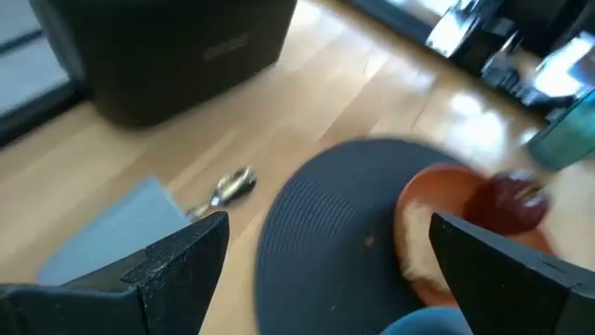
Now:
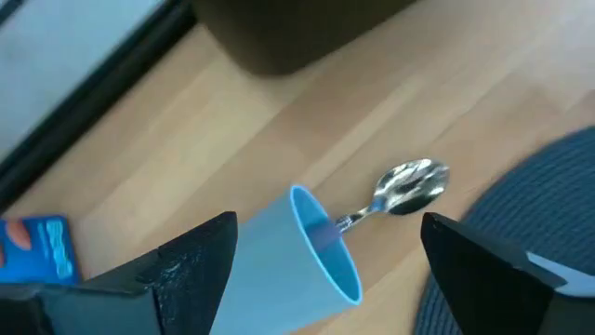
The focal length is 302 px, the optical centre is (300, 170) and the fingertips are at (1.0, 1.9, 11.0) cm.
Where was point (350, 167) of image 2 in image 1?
[194, 183]
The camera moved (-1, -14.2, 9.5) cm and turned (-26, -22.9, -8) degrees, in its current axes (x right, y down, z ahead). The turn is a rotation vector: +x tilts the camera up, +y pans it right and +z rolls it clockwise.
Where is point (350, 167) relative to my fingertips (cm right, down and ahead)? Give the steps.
Same point in image 1: (194, 183)
Lens distortion: small
With the camera's turn undone = (194, 183) rotated by (26, 22.9, 8) degrees = (326, 33)
Disparity in y = 33 - 167 = -134 px
Pixels from centre = 33 - 170 = -137 px
Depth = (focal length * move down - pixels from centre * move ahead) / disparity = (302 * (-14.2) - (-137) * 9.5) / (-134) = (-4288.4 - (-1301.5)) / (-134) = -2986.9 / (-134) = 22.3 cm
Right of the camera = (x - centre x) * depth / focal length = (350 - 300) * 22.3 / 302 = 3.7 cm
Down from the camera = (y - centre y) * depth / focal length = (167 - 170) * 22.3 / 302 = -0.2 cm
From the fingertips = (right, down, depth) - fingertips = (3.7, -0.2, 22.3) - (1.0, 1.9, 11.0) = (2.7, -2.1, 11.3) cm
Is that point where the fingertips would close? no
